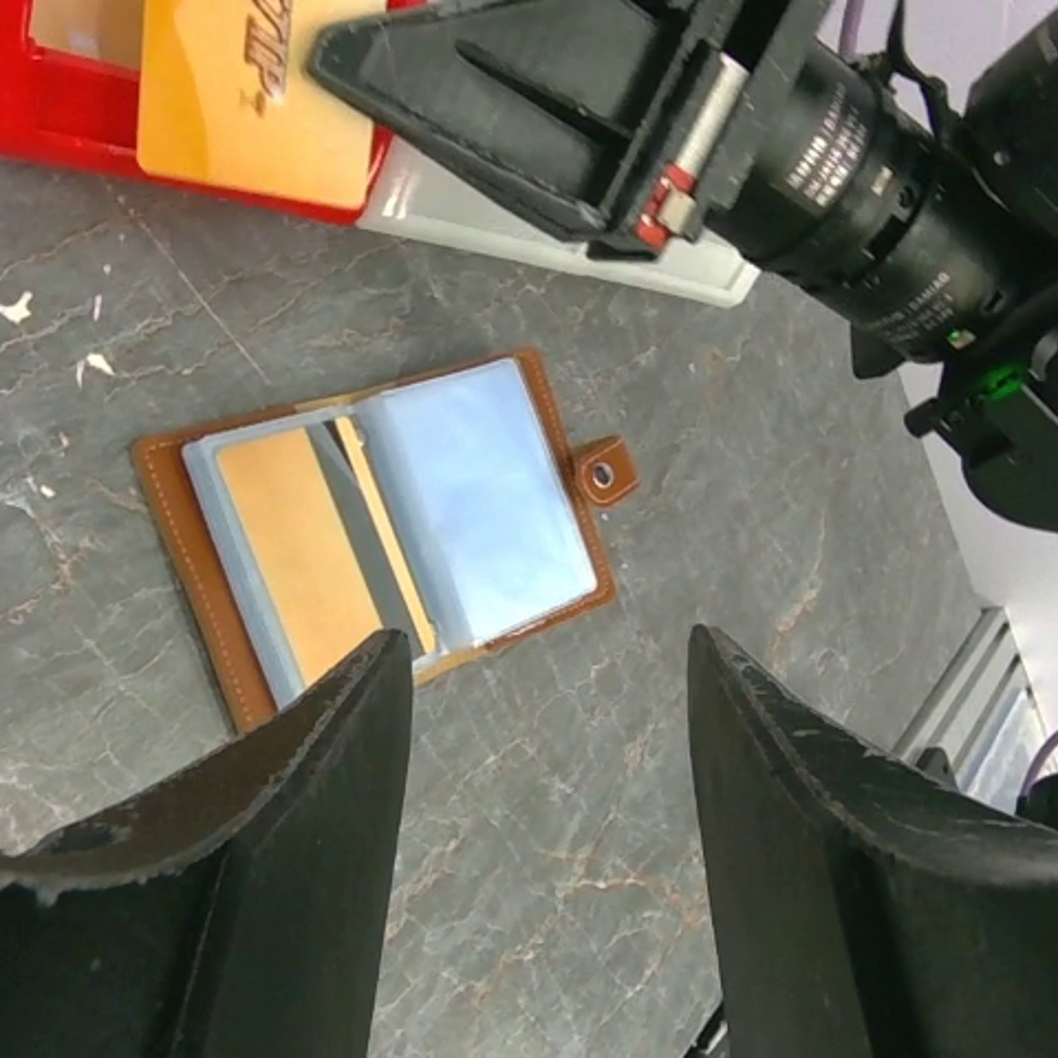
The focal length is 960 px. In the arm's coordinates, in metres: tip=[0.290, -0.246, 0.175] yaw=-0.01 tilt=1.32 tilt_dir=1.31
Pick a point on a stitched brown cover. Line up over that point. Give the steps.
Stitched brown cover: pixel (157, 450)
Where the gripper would land: (132, 746)
Gap right in the image ≈ -0.008 m (measured in the arm's xy plane; from this camera angle, the point appears right of the landing spot)
Gap up in the image ≈ 0.084 m
Image right, in the arm's axes = (cos(yaw), sin(yaw)) = (cos(-0.01), sin(-0.01)) = (1.000, -0.010)
Image up, in the arm's axes = (-sin(yaw), cos(yaw)) = (0.010, 1.000)
Move = gap right * image right + gap up * image up = -0.008 * (1.000, -0.010) + 0.084 * (0.010, 1.000) = (-0.007, 0.084) m
Target = tip + move = (0.290, -0.246) + (-0.007, 0.084) = (0.283, -0.162) m
Distance to move = sqrt((-0.007)^2 + 0.084^2) = 0.084 m
Lined up before moving (within 0.02 m)? 0.084 >= 0.02, so no
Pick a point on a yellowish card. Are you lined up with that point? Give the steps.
Yellowish card: pixel (243, 131)
Where the gripper would land: (132, 746)
Gap right in the image ≈ -0.028 m (measured in the arm's xy plane; from this camera angle, the point appears right of the landing spot)
Gap up in the image ≈ 0.135 m
Image right, in the arm's axes = (cos(yaw), sin(yaw)) = (cos(-0.01), sin(-0.01)) = (1.000, -0.010)
Image up, in the arm's axes = (-sin(yaw), cos(yaw)) = (0.010, 1.000)
Move = gap right * image right + gap up * image up = -0.028 * (1.000, -0.010) + 0.135 * (0.010, 1.000) = (-0.027, 0.135) m
Target = tip + move = (0.290, -0.246) + (-0.027, 0.135) = (0.263, -0.111) m
Distance to move = sqrt((-0.027)^2 + 0.135^2) = 0.138 m
Lined up (within 0.02 m)? 0.138 >= 0.02, so no
